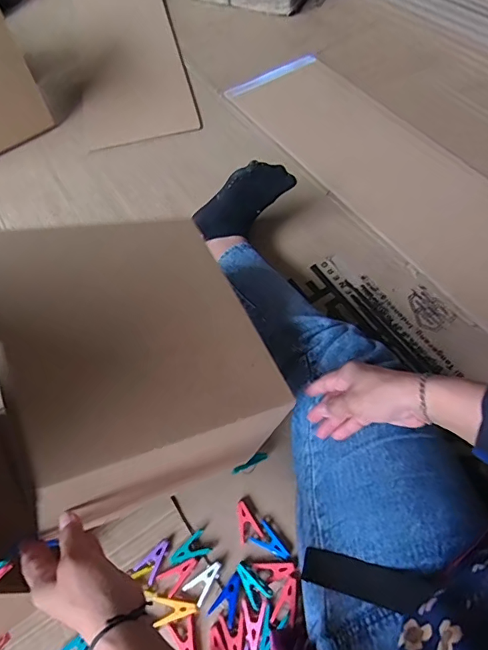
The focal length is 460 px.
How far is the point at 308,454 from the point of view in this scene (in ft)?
1.750

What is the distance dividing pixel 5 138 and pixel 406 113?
82.5 cm

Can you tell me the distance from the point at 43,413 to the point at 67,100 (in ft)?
2.832

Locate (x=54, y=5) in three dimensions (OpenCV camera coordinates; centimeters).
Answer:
(-52.6, -88.7, 126.7)

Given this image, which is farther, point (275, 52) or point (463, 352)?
point (275, 52)

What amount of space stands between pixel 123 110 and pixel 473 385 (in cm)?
96.1

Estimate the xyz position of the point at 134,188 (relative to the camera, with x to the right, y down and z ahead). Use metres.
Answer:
(-0.221, -0.276, 0.923)

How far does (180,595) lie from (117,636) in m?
0.238

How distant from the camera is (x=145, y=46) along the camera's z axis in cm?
110.1

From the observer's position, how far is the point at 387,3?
1.120 metres

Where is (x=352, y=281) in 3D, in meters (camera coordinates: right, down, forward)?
(0.186, -0.075, 0.787)

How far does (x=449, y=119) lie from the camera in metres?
0.943

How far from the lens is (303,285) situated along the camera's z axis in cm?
78.3

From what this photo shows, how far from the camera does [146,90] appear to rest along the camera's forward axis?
106.3 centimetres

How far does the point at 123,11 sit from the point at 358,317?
1060 mm

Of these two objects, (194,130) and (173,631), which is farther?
(194,130)

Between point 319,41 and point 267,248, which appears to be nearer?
point 267,248

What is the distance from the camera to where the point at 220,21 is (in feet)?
3.799

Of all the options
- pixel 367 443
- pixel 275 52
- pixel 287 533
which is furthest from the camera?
pixel 275 52

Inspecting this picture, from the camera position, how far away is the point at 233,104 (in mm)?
1018

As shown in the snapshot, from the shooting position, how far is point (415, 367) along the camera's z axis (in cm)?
70.4

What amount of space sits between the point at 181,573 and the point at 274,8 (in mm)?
1249

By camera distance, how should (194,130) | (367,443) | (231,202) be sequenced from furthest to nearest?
(194,130) > (231,202) > (367,443)
